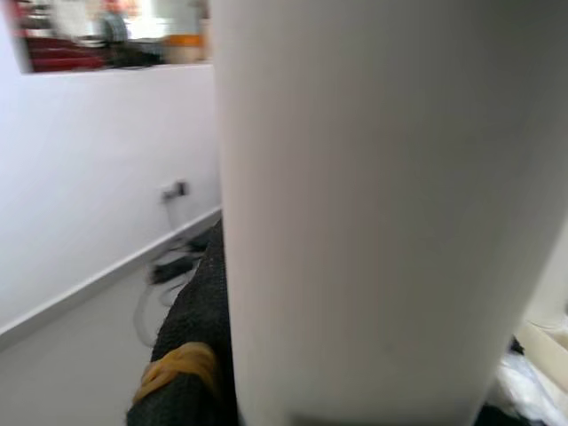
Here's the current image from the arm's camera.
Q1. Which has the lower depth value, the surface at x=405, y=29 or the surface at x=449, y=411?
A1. the surface at x=405, y=29

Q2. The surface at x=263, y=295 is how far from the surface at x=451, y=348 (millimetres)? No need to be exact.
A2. ~31 millimeters

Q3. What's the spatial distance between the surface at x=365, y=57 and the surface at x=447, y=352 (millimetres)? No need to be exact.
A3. ~46 millimeters

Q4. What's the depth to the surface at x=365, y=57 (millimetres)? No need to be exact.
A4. ~45 millimeters

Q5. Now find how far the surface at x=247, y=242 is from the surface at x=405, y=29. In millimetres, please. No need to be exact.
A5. ~38 millimeters

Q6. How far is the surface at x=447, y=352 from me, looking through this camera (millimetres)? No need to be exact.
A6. ~57 millimeters

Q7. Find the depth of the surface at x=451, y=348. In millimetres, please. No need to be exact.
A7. ~57 millimeters

